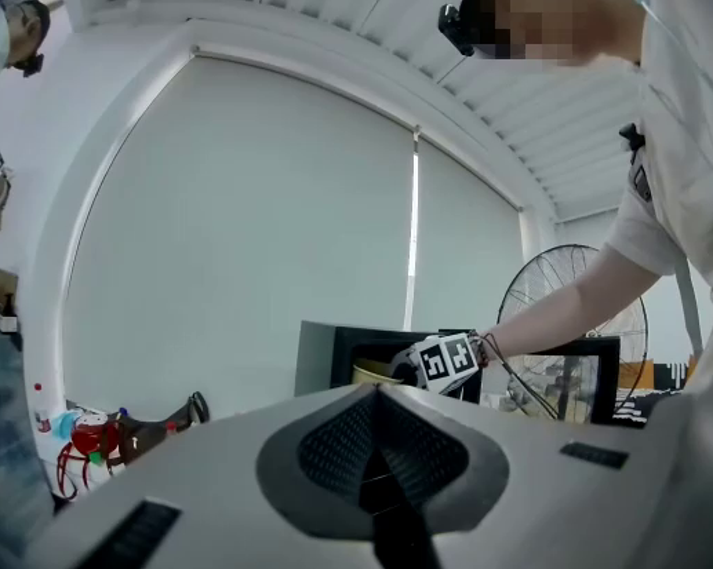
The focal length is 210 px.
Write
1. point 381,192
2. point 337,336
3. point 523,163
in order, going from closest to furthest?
point 337,336 < point 381,192 < point 523,163

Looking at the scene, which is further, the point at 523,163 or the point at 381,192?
the point at 523,163

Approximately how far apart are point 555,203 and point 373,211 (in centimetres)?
307.4

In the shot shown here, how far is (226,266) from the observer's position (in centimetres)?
82.1

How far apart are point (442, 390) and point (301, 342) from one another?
49.2cm

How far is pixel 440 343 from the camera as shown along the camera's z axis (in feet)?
0.964

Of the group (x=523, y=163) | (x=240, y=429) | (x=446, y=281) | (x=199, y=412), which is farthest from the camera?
(x=523, y=163)

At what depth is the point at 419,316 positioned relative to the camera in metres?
1.240

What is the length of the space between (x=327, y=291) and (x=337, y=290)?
0.051m

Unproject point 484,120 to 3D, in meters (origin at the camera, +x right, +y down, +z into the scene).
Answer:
(1.176, -1.548, 1.438)

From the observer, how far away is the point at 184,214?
751mm

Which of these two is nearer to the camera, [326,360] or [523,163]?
[326,360]

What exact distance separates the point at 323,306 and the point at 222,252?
51.7 cm

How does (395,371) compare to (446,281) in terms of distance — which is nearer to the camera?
(395,371)

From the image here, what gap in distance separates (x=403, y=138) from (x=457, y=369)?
1.678 meters

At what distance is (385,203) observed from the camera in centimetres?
122.6

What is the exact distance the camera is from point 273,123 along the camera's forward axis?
3.165 feet

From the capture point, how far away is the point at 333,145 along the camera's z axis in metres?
1.113

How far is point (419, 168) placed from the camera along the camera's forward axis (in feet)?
4.588

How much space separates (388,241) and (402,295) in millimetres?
328

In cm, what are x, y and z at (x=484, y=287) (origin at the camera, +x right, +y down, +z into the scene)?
(108.9, 2.3, 158.7)

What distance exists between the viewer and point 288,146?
99.4 centimetres

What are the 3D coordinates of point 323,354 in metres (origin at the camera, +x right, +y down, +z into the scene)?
(-0.071, 0.149, 0.427)
